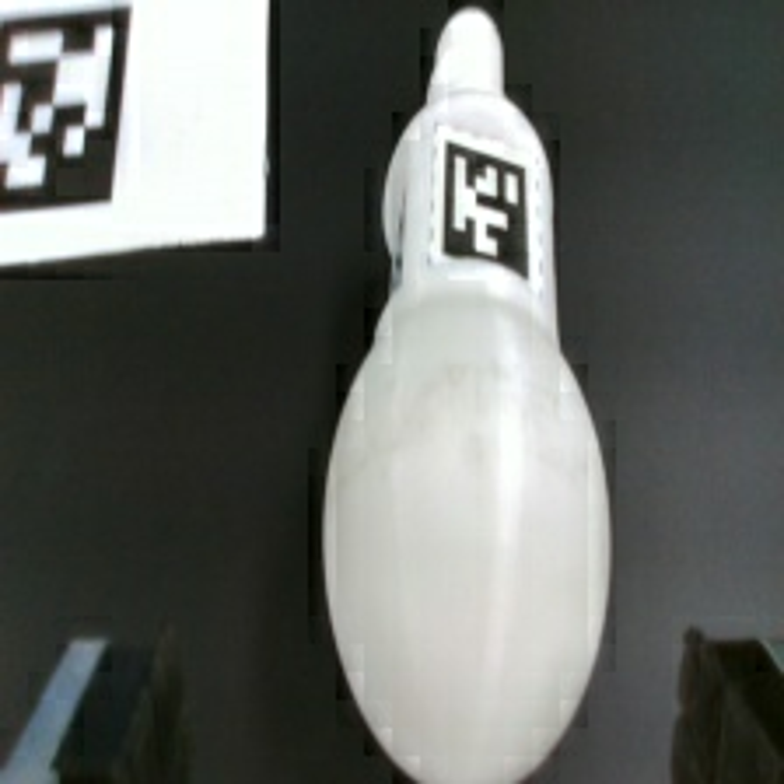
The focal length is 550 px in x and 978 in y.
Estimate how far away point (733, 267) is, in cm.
17.1
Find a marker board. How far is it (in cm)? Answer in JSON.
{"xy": [124, 124], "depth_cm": 18.8}
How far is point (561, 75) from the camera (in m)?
0.191
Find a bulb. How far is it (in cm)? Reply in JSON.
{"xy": [456, 491], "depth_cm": 9.4}
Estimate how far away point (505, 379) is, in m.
0.099
